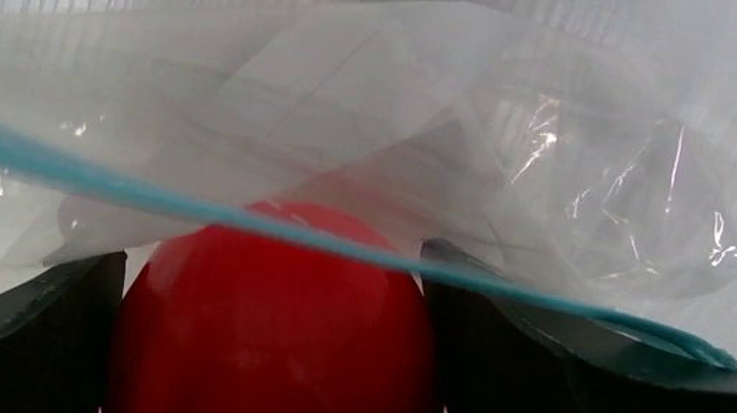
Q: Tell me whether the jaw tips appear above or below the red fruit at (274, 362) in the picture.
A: above
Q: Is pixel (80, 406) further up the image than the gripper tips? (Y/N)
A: N
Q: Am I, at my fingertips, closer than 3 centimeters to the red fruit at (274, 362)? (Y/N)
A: N
